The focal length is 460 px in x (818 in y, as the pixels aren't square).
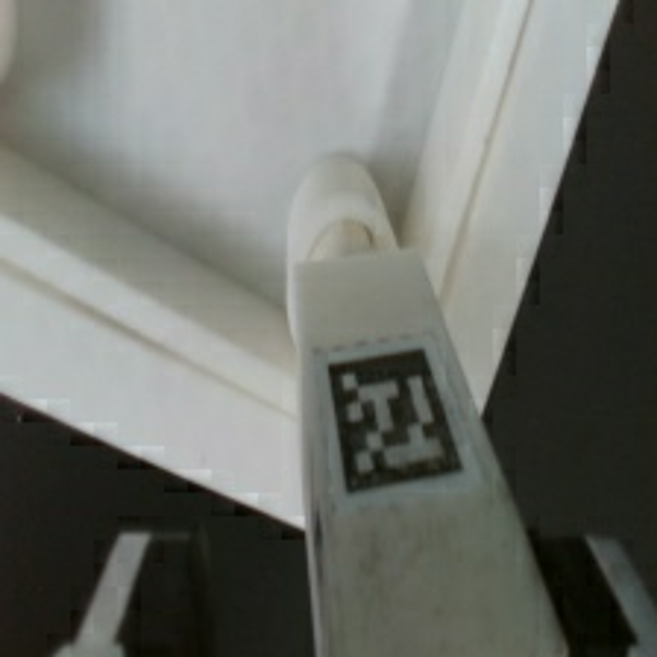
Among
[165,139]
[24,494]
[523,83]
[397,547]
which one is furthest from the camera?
[24,494]

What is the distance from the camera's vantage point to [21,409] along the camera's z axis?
0.518 feet

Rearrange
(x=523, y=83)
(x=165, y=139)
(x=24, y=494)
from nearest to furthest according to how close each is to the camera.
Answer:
(x=523, y=83)
(x=165, y=139)
(x=24, y=494)

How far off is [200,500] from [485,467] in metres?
0.12

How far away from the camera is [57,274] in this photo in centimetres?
12.3

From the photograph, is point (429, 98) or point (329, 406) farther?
point (429, 98)

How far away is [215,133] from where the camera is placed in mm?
142

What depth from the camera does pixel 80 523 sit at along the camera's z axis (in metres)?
0.17

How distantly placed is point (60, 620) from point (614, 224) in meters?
0.22

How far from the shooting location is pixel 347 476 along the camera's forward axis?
7.8 centimetres

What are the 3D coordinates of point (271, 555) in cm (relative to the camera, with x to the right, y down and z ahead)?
(-2.4, 5.1, 18.2)

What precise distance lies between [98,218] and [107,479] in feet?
0.19

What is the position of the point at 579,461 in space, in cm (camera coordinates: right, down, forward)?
(9.8, 3.1, 18.6)

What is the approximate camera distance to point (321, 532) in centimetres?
7.4

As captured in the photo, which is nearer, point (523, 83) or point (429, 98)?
point (523, 83)

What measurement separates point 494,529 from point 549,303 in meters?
0.11

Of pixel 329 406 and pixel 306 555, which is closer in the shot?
pixel 329 406

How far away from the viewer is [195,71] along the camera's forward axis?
138 millimetres

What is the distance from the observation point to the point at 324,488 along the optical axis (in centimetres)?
7.7

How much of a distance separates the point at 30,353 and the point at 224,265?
0.06m

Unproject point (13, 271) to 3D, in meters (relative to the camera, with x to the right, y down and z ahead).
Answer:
(-0.084, -0.008, 0.122)

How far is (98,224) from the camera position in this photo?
136 millimetres

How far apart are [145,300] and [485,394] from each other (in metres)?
0.10
